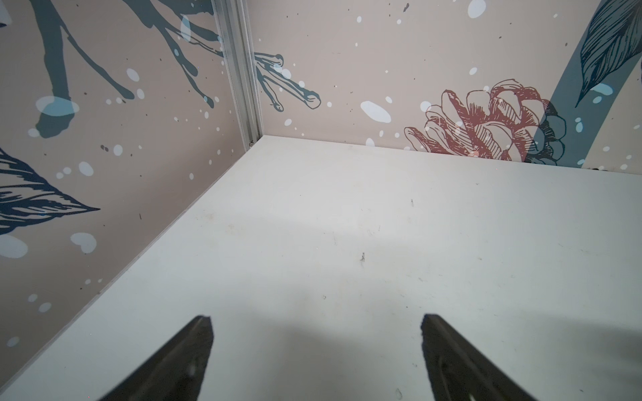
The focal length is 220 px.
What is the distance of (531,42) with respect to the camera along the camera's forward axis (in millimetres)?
336

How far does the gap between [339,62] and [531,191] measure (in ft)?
1.158

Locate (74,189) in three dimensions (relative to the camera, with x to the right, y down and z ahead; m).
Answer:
(-0.255, -0.007, 0.235)

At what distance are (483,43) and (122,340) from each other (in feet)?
1.836

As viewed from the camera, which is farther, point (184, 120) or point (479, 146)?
point (479, 146)

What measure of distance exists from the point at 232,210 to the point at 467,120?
42.4 centimetres

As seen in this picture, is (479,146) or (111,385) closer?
(111,385)

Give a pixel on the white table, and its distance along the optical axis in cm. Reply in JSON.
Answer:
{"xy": [347, 225], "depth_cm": 27.8}

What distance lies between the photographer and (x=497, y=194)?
31.4 cm

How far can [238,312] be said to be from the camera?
199mm

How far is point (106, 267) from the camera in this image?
27.0 centimetres

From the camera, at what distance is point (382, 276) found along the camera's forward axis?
0.732 feet

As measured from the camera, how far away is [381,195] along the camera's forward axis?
12.60 inches

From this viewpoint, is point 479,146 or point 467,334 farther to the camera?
point 479,146

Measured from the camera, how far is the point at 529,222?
273 millimetres

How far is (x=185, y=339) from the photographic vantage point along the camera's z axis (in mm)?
77

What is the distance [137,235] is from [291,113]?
0.329 m

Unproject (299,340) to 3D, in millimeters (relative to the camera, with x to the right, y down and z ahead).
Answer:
(-15, 110, 181)
